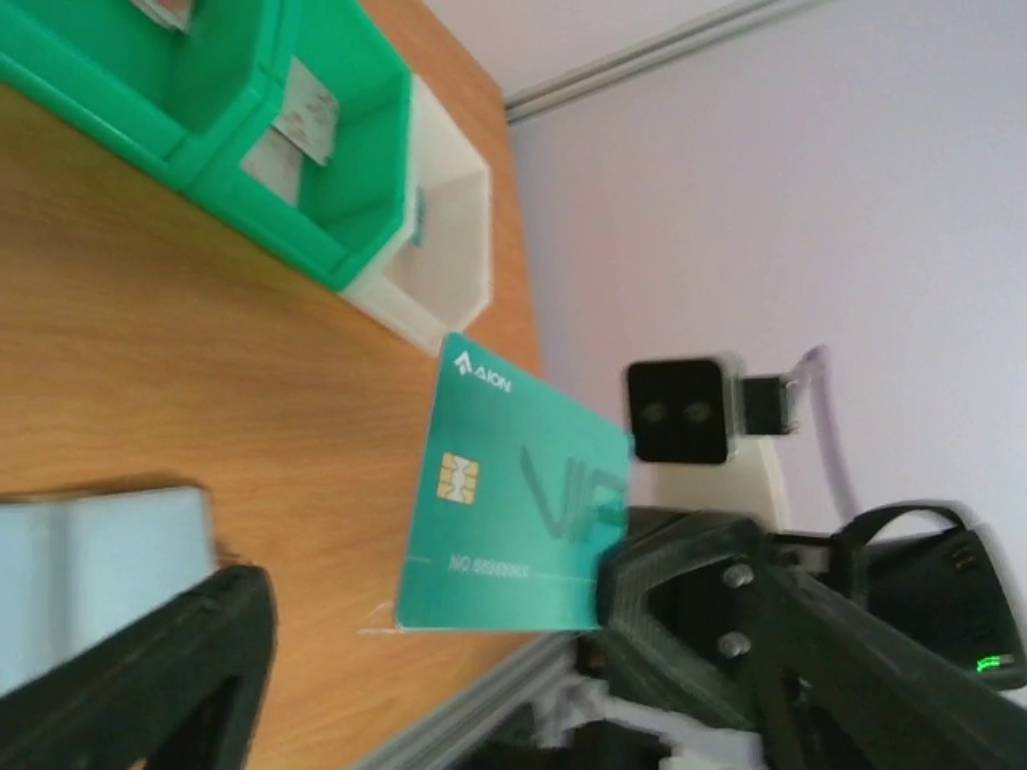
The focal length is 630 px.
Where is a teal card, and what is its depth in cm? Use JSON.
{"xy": [522, 493], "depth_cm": 13.6}
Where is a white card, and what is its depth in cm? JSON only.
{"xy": [308, 116], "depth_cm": 44.8}
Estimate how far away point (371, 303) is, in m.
0.447
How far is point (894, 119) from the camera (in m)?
0.702
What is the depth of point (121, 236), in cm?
32.0
